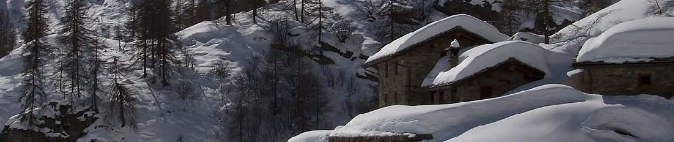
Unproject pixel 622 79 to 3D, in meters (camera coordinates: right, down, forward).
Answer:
(10.48, 0.29, 27.21)

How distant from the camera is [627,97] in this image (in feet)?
87.0

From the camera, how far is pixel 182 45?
6593cm

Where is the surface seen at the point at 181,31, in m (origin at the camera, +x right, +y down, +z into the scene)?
(-16.06, -4.06, 71.60)

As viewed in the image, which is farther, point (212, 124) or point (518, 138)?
point (212, 124)

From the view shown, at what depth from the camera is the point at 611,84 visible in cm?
2742

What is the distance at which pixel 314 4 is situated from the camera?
76.1m

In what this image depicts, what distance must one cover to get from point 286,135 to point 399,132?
29716mm

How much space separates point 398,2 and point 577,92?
156 feet

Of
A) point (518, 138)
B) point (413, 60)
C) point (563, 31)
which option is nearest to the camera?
point (518, 138)

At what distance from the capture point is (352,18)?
73126mm

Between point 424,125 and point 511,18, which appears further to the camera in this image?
point 511,18

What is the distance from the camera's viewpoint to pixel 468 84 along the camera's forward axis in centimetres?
3282

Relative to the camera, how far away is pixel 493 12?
72.3 m

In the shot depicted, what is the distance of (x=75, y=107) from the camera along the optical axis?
5160cm

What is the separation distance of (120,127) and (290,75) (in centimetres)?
1555

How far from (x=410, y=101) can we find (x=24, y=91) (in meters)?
31.4

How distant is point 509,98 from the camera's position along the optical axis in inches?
1037

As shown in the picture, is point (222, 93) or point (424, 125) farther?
point (222, 93)

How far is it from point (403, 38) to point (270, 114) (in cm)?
2014

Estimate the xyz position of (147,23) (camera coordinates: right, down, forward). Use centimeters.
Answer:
(-1623, -406, 5928)

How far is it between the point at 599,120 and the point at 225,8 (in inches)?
2248

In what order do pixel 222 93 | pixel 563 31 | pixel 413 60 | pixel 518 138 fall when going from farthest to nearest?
pixel 222 93, pixel 563 31, pixel 413 60, pixel 518 138
